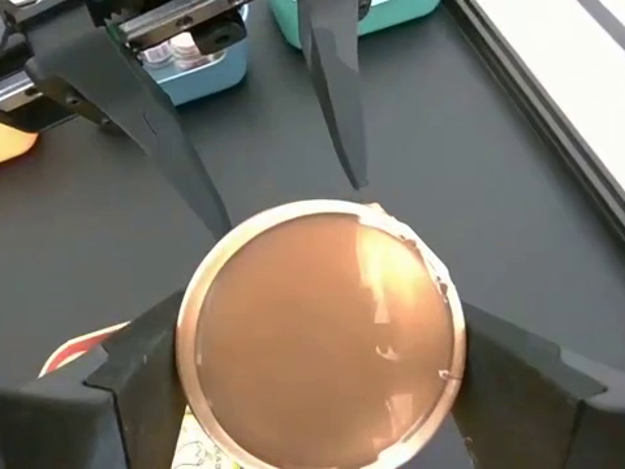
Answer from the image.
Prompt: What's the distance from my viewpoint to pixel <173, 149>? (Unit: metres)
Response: ~0.135 m

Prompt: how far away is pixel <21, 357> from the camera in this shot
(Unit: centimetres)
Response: ~34.4 cm

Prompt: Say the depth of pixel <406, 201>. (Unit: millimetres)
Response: ~397 mm

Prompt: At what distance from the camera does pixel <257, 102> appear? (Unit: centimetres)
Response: ~45.1 cm

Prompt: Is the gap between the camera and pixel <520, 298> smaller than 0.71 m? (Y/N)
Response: Y

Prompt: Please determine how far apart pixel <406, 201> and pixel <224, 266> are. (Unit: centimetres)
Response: ~33.3 cm

